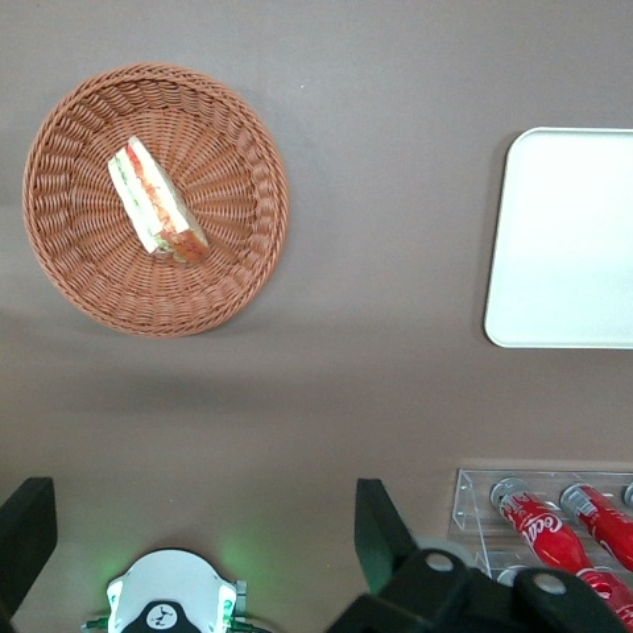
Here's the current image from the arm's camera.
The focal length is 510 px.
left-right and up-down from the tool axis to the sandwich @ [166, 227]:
left 6.4 centimeters, up 8.8 centimeters
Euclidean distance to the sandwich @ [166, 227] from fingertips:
37.0 centimeters
